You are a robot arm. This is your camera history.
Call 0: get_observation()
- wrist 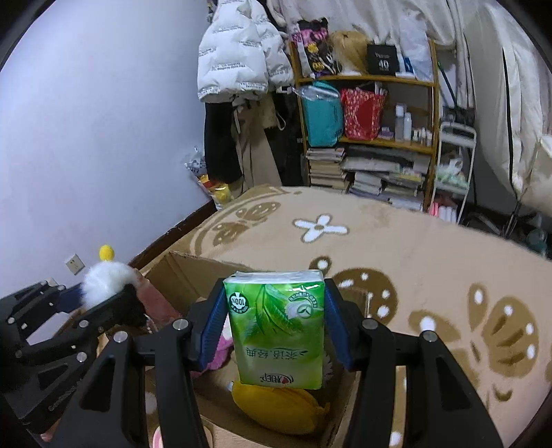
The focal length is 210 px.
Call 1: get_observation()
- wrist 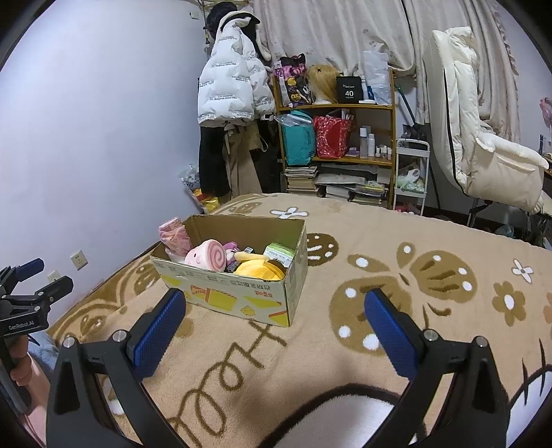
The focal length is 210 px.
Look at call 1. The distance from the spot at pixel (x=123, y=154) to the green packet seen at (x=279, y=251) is 1169 mm.
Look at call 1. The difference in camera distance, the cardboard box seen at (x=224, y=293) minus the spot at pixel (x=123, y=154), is -645 mm.
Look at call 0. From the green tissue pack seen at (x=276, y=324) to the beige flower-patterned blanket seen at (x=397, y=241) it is 339 mm.
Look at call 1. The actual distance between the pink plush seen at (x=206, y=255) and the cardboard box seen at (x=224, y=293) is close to 66 mm.
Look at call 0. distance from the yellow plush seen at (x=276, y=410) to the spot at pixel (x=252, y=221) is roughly 408 mm
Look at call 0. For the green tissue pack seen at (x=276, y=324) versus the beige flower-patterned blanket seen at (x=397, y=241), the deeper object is the beige flower-patterned blanket.
